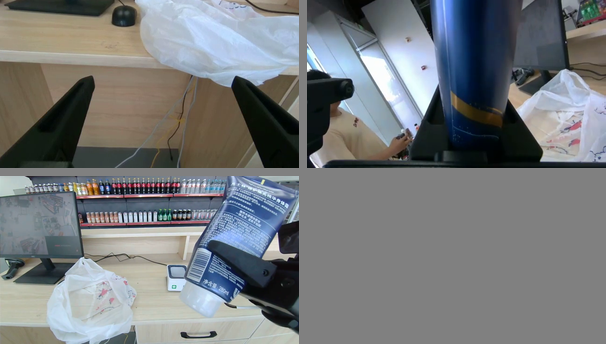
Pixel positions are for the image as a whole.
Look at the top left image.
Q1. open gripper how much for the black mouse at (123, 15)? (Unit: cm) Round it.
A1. 5 cm

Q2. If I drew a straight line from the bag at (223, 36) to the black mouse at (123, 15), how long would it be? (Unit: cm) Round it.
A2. 23 cm

